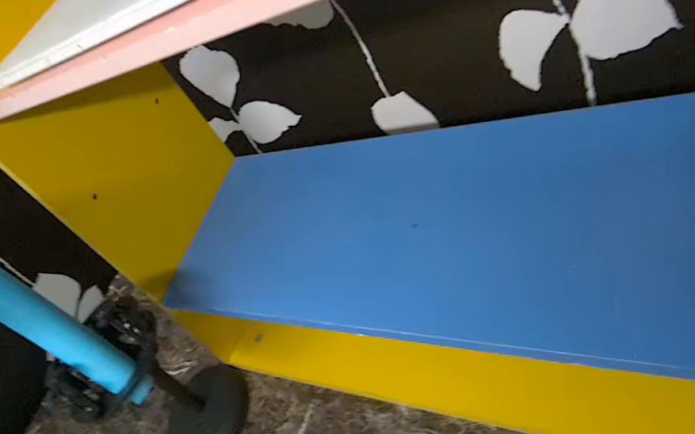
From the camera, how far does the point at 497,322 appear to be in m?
0.38

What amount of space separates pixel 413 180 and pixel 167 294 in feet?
0.92

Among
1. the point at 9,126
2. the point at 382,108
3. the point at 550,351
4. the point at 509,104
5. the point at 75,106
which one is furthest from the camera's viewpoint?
the point at 382,108

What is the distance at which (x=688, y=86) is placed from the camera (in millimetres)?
541

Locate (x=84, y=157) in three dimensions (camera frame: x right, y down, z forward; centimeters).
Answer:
(-25.7, -5.3, 48.0)

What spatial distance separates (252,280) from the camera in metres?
0.51

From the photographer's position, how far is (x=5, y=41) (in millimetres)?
417

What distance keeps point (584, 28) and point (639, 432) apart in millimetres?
318

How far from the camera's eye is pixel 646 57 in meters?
0.53

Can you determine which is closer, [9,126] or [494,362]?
[9,126]

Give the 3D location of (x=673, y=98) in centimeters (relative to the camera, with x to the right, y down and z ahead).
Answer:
(22.7, -8.0, 43.0)

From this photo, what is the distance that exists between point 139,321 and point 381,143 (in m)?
0.28

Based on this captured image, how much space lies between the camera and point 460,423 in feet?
1.65

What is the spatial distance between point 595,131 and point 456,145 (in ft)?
0.34

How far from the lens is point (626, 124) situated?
435mm

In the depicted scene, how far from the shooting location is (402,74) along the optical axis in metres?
0.62

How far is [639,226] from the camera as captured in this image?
1.265ft

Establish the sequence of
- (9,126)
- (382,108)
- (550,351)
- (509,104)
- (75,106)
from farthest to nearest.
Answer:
(382,108) → (509,104) → (75,106) → (9,126) → (550,351)

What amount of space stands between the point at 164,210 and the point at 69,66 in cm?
29.1

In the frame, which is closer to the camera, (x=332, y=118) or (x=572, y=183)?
(x=572, y=183)

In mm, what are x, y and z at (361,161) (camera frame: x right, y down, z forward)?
(10, -52, 542)

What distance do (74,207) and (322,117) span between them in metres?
0.35

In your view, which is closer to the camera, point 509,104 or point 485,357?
point 485,357
